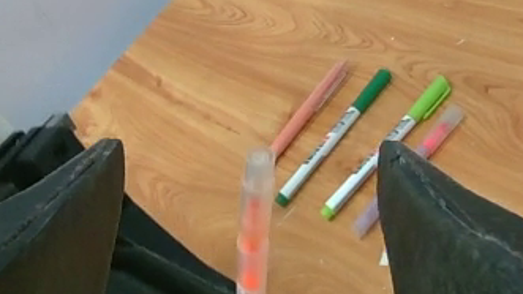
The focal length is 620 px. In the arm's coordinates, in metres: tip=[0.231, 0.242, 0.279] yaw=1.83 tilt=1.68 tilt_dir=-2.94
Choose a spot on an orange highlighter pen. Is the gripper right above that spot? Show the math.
Orange highlighter pen: at (256, 185)
Going straight down, the gripper lands: below the picture
Error right in the picture ≈ -0.006 m
Error up in the picture ≈ 0.010 m
Picture right, in the arm's axes = (cos(yaw), sin(yaw)) = (cos(1.83), sin(1.83)) = (-0.256, 0.967)
Picture up, in the arm's axes = (-sin(yaw), cos(yaw)) = (-0.967, -0.256)
Move = error right × picture right + error up × picture up = -0.006 × (-0.256, 0.967) + 0.010 × (-0.967, -0.256) = (-0.008, -0.008) m
New position = tip + move = (0.231, 0.242) + (-0.008, -0.008) = (0.223, 0.234) m
Distance to move = √((-0.008)² + (-0.008)²) = 0.011 m
Lined up (within 0.02 m)? 0.011 < 0.02, so yes
